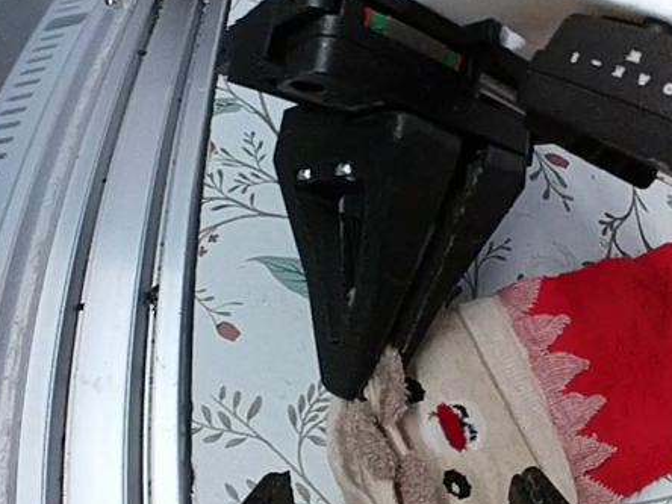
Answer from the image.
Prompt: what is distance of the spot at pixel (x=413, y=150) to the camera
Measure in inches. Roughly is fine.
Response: 5 inches or so.

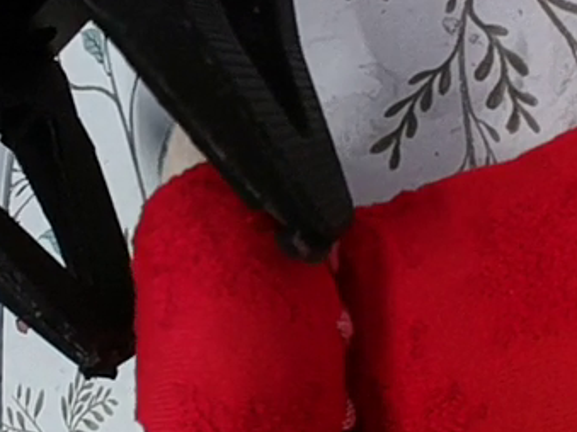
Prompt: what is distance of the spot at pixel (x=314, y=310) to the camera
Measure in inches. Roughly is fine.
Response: 3 inches or so.

